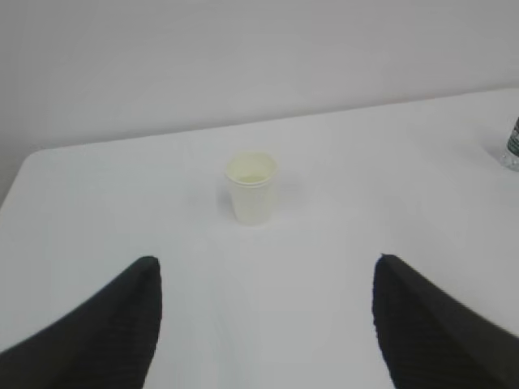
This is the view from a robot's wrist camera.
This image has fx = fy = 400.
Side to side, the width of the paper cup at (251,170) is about 56 mm.
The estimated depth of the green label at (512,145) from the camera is 618 mm.
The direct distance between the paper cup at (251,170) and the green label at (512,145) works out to 408 mm.
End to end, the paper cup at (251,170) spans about 101 mm.
